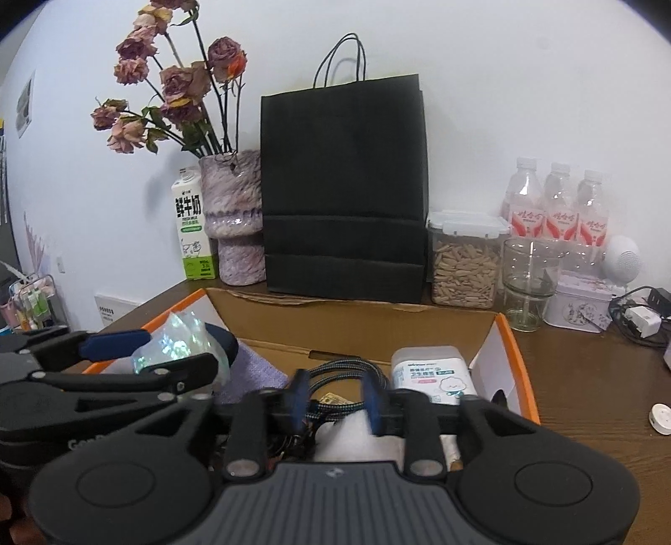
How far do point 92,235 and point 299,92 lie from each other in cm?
98.5

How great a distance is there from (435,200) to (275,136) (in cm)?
27.8

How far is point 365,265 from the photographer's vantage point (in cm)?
44.7

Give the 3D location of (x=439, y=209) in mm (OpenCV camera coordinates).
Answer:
(174, -157, 489)

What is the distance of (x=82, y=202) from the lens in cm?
83.4

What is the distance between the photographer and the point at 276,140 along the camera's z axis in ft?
1.39

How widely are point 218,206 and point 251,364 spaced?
0.31m

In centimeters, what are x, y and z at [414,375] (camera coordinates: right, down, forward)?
(6.0, 5.6, 23.3)

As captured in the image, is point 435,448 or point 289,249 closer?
point 435,448

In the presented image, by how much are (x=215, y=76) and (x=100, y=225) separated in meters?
0.82

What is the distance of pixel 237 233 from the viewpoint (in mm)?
497

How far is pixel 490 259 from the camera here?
38.7cm

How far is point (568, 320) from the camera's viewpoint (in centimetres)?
34.9

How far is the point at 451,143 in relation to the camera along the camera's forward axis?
1.421 ft

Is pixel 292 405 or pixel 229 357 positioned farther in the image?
pixel 229 357

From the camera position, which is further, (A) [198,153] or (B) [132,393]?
(A) [198,153]

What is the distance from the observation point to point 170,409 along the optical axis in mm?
75
